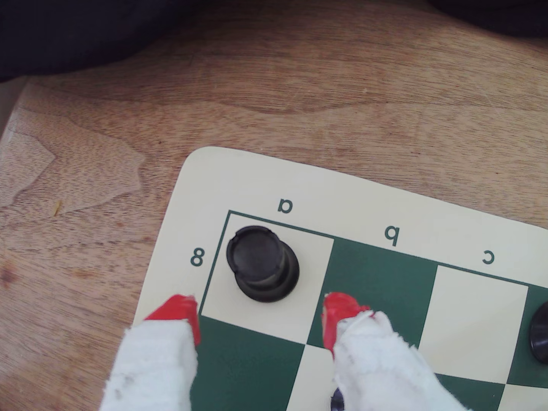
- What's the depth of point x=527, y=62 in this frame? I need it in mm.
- 171 mm
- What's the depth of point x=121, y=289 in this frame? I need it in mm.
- 160 mm
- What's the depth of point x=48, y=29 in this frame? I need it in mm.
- 149 mm
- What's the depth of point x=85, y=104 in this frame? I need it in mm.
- 184 mm
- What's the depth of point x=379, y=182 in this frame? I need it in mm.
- 162 mm
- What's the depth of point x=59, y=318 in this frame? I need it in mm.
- 159 mm
